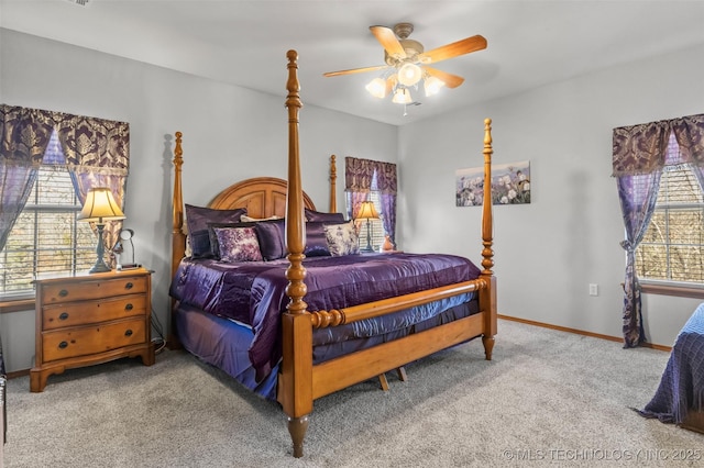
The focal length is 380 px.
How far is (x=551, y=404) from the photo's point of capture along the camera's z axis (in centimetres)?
237

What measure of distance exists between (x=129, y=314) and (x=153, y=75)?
2.18 m

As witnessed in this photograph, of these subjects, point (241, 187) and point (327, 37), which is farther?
point (241, 187)

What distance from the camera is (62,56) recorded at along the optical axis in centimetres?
308

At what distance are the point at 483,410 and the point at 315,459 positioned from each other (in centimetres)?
107

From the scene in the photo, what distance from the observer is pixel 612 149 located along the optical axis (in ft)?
12.0

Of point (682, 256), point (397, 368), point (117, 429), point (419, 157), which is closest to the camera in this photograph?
point (117, 429)

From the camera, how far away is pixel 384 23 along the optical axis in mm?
2781

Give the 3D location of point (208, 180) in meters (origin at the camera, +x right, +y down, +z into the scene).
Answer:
(-1.46, -0.54, 3.89)

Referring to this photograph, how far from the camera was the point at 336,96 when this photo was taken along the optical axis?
4.38 metres

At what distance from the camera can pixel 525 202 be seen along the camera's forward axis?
4.32 m

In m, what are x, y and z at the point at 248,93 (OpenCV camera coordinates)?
(-1.13, -1.53, 4.15)

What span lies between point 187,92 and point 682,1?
401cm

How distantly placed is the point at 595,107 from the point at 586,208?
1.00 m

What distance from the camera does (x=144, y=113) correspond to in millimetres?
3492

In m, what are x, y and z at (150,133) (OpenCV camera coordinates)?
(-1.86, -0.93, 3.52)

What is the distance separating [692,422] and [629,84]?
2958 millimetres

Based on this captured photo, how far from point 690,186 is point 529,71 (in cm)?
172

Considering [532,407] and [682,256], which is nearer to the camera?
[532,407]

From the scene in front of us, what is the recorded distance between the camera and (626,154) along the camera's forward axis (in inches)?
139

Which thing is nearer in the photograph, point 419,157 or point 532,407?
point 532,407

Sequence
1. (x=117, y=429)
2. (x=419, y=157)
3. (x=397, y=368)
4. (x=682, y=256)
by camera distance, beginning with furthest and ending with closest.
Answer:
(x=419, y=157) → (x=682, y=256) → (x=397, y=368) → (x=117, y=429)

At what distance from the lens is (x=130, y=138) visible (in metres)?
3.41
